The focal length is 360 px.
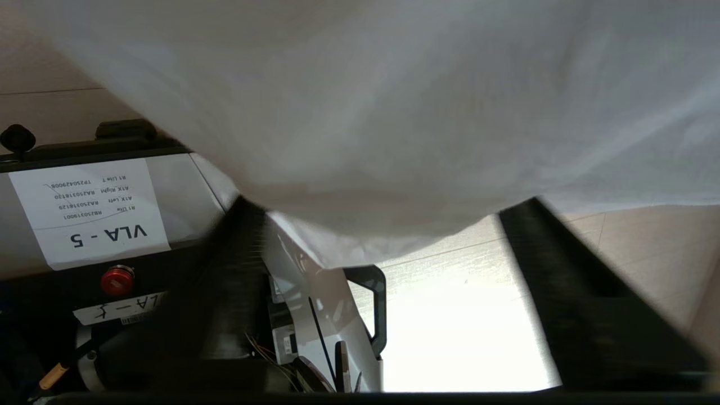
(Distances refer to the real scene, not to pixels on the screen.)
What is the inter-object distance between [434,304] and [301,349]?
20.45 inches

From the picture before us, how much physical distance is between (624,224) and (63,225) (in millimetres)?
1244

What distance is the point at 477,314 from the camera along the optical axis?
0.985 meters

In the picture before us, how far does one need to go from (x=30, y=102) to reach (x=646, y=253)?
1.506m

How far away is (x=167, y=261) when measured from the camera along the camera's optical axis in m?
0.381

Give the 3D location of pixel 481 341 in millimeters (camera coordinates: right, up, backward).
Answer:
(349, -393, -1044)

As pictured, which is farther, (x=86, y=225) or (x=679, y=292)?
(x=679, y=292)

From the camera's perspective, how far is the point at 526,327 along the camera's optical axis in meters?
1.080

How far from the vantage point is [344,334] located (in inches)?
19.44

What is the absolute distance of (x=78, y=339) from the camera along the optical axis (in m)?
0.420

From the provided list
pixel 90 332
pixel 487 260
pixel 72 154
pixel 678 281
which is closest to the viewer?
pixel 72 154

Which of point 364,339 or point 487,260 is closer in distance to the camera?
point 364,339

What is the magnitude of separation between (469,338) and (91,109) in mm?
1002

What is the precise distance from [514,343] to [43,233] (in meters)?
1.152

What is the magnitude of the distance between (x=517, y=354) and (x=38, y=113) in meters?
1.284

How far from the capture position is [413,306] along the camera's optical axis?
35.34 inches

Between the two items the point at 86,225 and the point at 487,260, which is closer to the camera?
the point at 86,225

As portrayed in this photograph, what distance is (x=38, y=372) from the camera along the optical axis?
41.8 cm

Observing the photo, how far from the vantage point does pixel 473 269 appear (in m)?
0.898

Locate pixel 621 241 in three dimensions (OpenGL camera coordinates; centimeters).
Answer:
(76.9, -10.8, -105.8)

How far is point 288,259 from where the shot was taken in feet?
1.408

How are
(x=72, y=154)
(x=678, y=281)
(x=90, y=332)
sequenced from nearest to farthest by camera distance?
(x=72, y=154) → (x=90, y=332) → (x=678, y=281)

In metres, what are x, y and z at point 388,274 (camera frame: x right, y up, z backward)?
(0.063, -0.157, -0.824)
